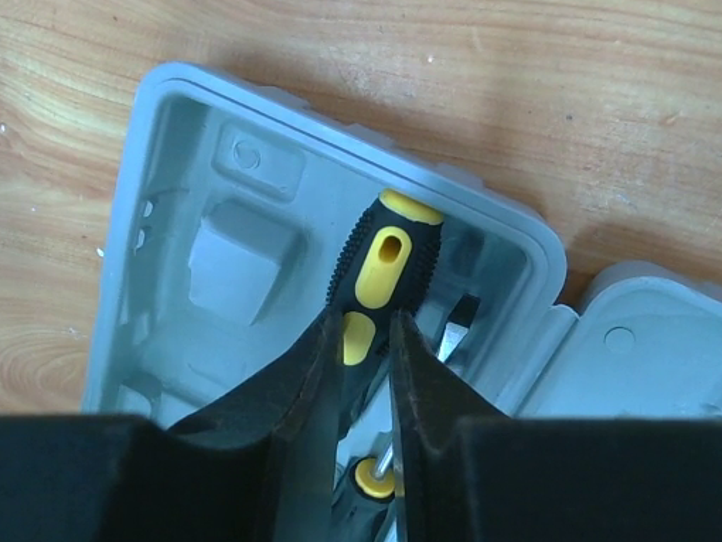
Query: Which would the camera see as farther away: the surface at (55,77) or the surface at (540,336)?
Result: surface at (55,77)
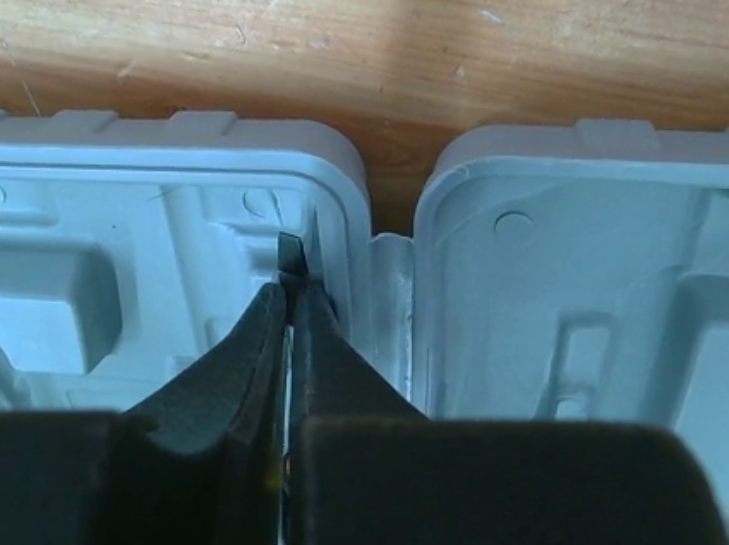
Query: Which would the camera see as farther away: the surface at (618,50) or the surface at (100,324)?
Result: surface at (100,324)
